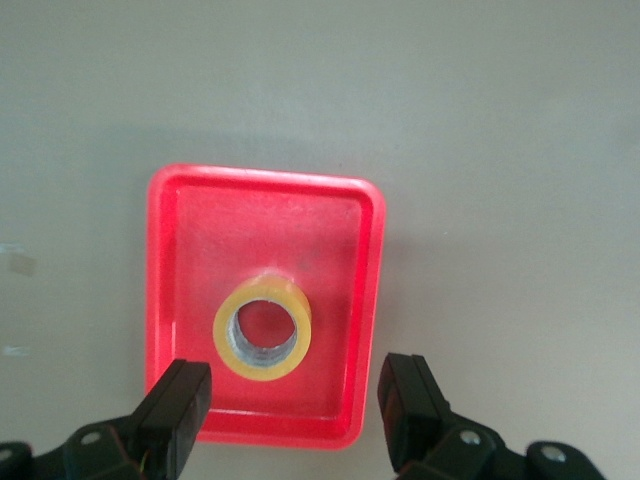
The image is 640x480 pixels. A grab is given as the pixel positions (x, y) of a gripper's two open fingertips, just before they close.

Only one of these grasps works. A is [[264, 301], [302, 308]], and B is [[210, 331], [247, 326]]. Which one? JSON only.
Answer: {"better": "B", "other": "too_narrow"}

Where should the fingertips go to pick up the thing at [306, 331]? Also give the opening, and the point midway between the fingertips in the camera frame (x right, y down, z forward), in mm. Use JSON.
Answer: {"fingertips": [[283, 330], [316, 342]], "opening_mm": 42, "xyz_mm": [-27, 115, 468]}

